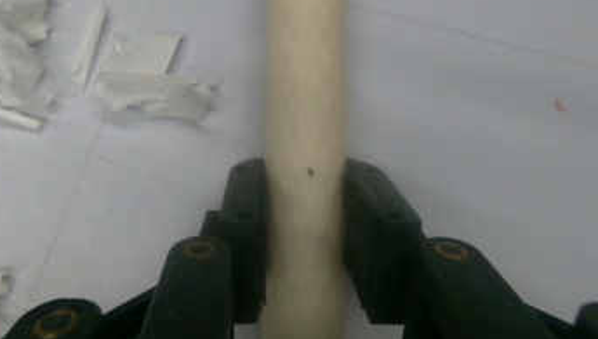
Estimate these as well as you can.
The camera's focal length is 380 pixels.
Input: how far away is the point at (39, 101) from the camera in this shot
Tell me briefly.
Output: 11.5 centimeters from the camera.
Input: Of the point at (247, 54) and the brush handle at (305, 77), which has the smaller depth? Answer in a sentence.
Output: It looks like the brush handle at (305, 77) is nearer.
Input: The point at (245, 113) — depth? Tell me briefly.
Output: Around 11.9 centimeters.
